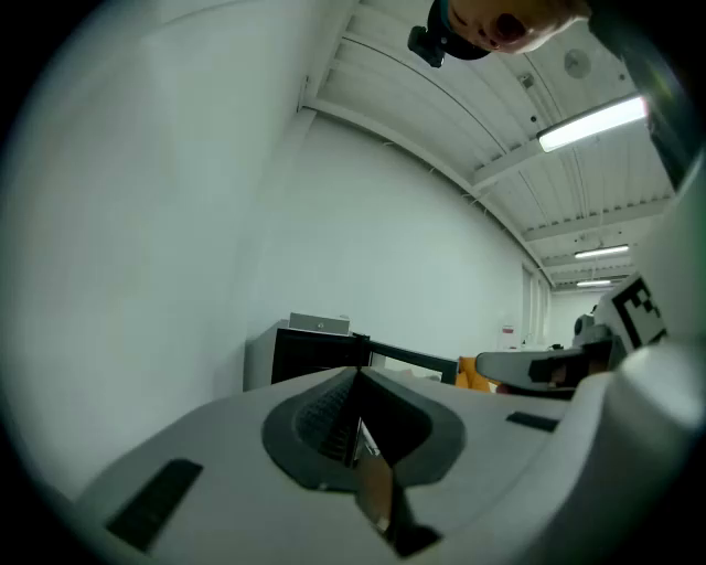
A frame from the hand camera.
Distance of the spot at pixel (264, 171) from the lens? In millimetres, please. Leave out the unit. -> 838
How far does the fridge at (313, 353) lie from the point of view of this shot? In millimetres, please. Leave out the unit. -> 636
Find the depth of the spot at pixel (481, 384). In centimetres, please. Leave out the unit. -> 120.0
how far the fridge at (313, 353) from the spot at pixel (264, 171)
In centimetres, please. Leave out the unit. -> 106.6
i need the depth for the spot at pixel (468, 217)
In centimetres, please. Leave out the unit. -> 159.5
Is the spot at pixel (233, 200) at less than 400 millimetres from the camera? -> No
